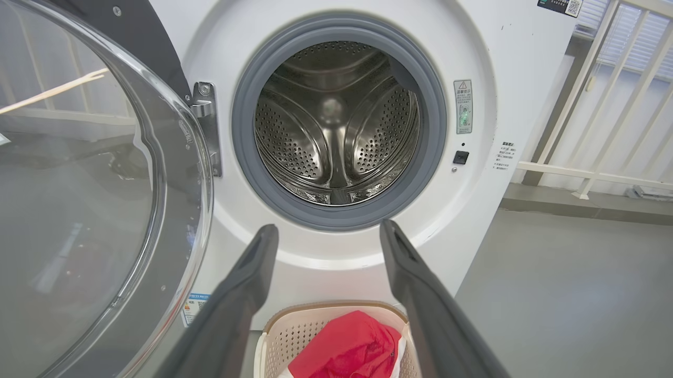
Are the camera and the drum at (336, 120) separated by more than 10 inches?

yes

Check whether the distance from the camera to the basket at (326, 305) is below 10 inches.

no

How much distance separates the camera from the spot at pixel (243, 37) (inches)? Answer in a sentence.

From where the picture was taken, the spot at pixel (243, 37) is about 12.4 inches away.

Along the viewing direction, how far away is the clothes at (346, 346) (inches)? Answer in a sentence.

Relative to the camera, the clothes at (346, 346) sits at a depth of 15.5 inches.

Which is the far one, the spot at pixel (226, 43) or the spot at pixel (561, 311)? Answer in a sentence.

Of the spot at pixel (226, 43) and the spot at pixel (561, 311), the camera is farther from the spot at pixel (561, 311).

